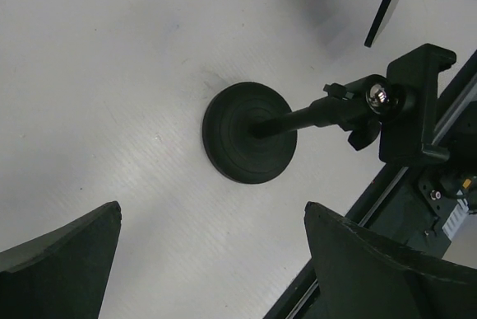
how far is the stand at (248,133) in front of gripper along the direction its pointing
about 16.9 centimetres
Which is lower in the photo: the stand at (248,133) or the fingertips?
the fingertips
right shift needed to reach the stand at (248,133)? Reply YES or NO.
YES
